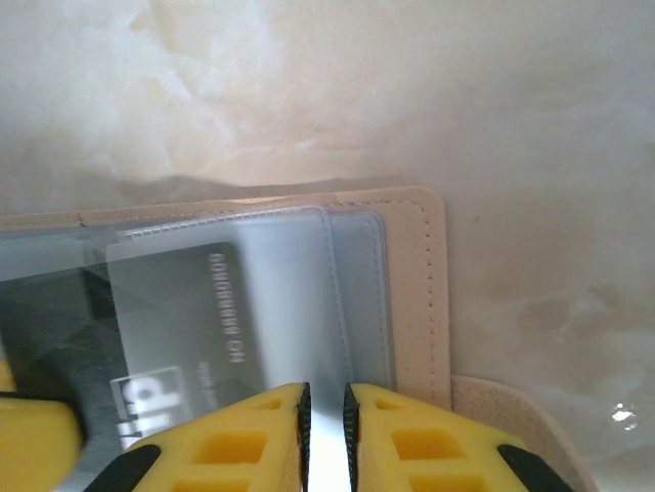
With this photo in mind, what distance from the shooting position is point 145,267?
0.11 metres

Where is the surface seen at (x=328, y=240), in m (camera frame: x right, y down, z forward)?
(0.000, -0.002, 0.089)

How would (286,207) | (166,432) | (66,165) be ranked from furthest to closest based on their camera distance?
(66,165) → (286,207) → (166,432)

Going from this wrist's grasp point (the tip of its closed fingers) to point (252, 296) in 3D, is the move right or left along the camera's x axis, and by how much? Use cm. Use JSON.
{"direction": "left", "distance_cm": 1.9}

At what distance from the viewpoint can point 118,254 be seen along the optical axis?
115 mm

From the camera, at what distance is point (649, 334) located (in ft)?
0.24

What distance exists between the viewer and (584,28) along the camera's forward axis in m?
0.07

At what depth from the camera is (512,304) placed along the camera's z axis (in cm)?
8.1

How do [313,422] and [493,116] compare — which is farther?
[313,422]

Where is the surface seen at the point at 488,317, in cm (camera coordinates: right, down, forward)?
(3.4, 1.4, 8.4)

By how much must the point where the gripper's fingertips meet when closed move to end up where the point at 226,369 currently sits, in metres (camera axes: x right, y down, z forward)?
(-0.027, -0.004, 0.011)

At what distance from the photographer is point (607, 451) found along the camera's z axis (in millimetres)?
80

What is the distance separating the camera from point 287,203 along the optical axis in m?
0.09

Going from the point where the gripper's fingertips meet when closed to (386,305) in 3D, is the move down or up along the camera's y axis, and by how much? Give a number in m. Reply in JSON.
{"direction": "up", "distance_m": 0.023}

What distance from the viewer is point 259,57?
3.55 inches

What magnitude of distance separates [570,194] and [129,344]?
120 mm

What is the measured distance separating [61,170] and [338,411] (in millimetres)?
107

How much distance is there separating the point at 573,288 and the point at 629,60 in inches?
1.59

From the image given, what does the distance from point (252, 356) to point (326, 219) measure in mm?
40

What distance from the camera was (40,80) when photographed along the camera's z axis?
116mm

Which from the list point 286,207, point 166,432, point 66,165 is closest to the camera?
point 166,432

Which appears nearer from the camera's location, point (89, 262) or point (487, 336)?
point (487, 336)

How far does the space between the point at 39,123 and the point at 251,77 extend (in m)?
0.07

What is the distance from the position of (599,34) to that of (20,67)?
0.15 meters

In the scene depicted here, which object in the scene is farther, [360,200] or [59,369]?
[59,369]

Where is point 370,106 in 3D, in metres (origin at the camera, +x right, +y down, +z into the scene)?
(0.009, -0.030, 0.083)

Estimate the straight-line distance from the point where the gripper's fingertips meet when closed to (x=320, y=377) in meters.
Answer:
0.006
